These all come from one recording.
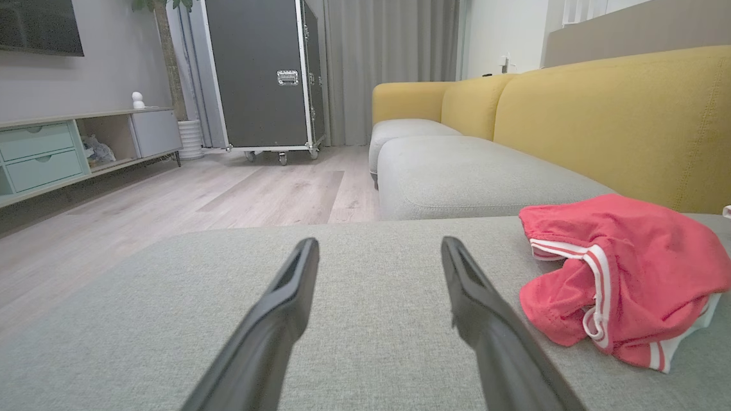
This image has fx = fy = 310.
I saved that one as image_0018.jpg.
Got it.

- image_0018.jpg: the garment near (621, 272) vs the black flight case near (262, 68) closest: the garment
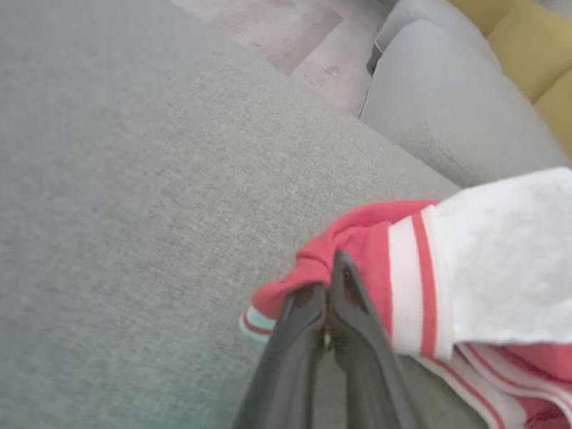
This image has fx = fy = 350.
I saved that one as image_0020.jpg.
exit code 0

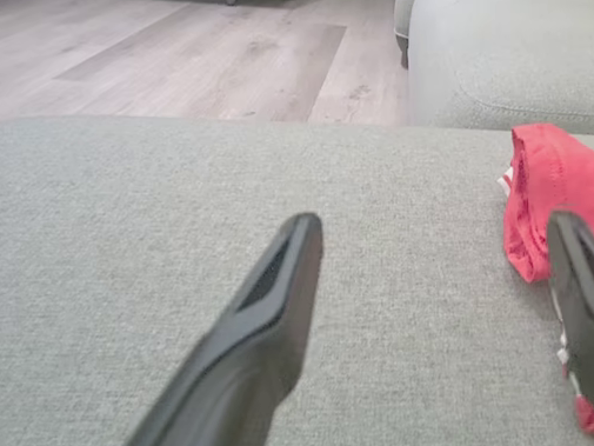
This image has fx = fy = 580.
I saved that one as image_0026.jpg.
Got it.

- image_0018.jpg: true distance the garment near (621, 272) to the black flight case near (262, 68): 2.69 metres
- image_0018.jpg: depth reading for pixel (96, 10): 2.32 metres
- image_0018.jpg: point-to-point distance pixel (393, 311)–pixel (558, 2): 2.05 metres
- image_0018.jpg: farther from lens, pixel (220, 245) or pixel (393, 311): pixel (220, 245)
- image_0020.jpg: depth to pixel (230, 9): 1.33 metres
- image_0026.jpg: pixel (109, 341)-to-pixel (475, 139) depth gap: 0.18 metres
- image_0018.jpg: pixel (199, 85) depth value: 3.47 metres
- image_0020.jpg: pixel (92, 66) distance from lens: 0.20 metres
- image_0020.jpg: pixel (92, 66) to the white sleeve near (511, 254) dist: 0.22 metres
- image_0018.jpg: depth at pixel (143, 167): 2.80 metres
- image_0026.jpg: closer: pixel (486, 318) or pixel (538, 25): pixel (486, 318)
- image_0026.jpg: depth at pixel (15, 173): 0.40 metres
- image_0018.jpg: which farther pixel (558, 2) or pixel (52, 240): pixel (558, 2)
